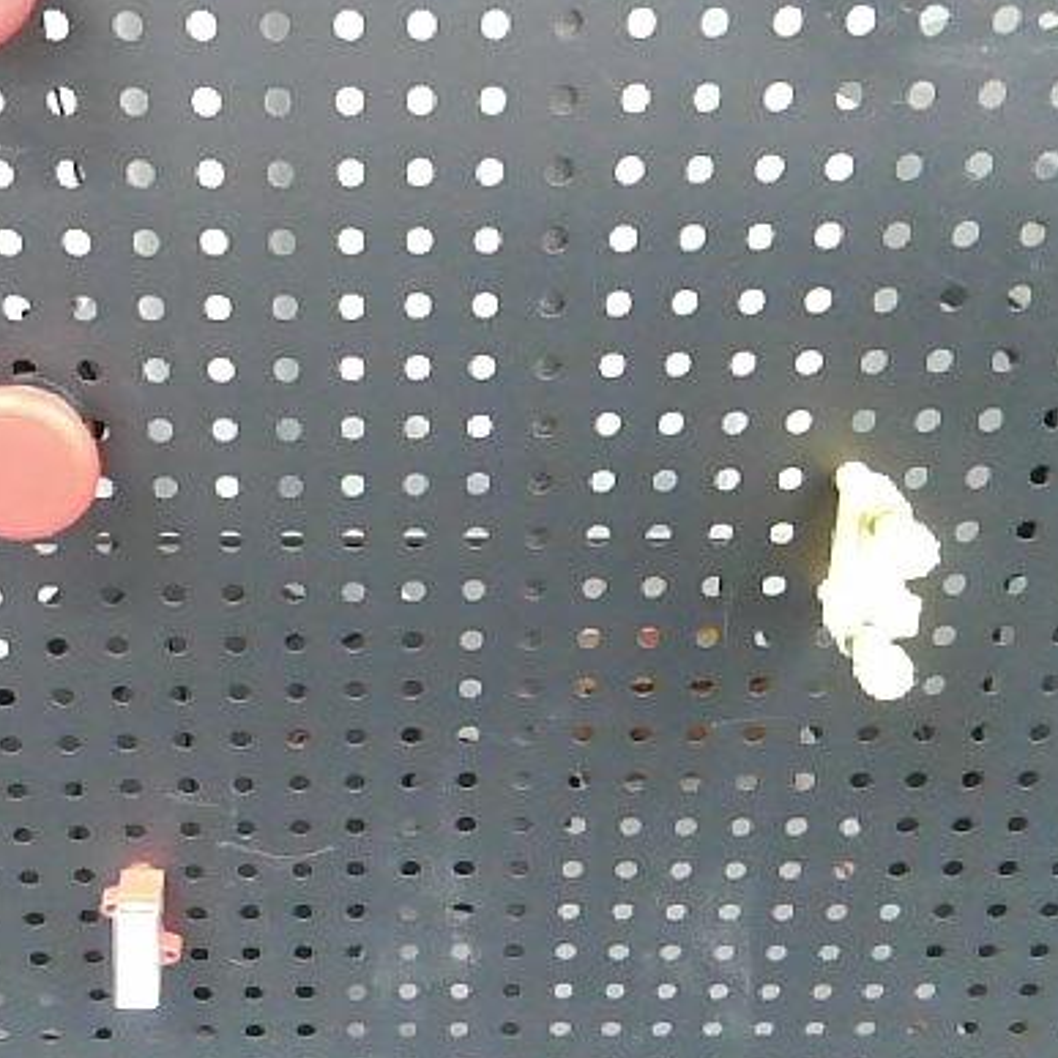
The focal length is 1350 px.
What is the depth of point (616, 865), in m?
0.39
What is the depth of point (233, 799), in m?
0.38
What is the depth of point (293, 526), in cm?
34.4
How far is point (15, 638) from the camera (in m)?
0.36
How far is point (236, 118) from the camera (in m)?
0.30
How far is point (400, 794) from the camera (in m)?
0.38
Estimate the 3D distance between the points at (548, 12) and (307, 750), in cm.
20.2
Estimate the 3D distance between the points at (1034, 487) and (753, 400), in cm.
8.1
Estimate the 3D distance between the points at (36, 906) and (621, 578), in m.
0.20
